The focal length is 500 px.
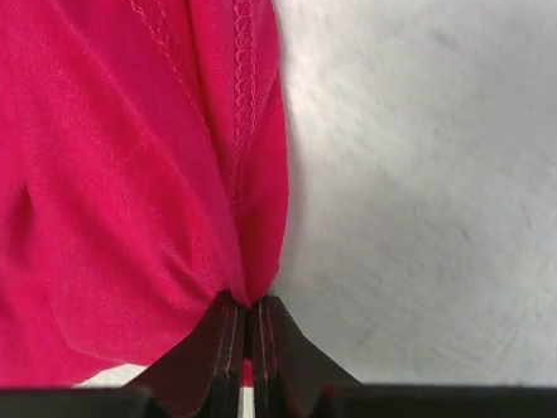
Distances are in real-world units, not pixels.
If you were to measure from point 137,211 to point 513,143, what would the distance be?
0.322ft

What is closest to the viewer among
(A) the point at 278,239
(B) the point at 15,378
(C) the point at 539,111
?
(C) the point at 539,111

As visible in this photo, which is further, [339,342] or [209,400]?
[339,342]

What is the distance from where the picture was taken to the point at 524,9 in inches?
4.26

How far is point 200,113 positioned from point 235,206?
26mm

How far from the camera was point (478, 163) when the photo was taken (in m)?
0.121

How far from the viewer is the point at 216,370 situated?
83mm

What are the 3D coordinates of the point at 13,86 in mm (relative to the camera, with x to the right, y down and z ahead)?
(-77, -35, 141)

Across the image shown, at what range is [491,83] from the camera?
11.5 cm

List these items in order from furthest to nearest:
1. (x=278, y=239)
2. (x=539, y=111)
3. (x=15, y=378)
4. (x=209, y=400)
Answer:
1. (x=15, y=378)
2. (x=278, y=239)
3. (x=539, y=111)
4. (x=209, y=400)

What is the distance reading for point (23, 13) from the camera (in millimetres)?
129

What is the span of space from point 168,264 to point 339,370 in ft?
0.240

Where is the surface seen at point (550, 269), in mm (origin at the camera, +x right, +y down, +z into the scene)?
(68, 15, 127)

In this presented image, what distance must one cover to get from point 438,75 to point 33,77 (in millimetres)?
106

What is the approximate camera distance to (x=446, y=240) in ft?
0.426

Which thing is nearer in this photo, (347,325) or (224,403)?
(224,403)

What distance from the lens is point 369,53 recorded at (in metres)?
0.117

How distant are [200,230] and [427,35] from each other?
75 mm

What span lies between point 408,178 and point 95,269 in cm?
9.5

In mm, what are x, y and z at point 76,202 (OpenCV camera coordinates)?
(-60, -2, 146)

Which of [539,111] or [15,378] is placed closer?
[539,111]

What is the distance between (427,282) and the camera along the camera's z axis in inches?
5.32

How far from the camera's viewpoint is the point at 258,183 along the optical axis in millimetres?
132
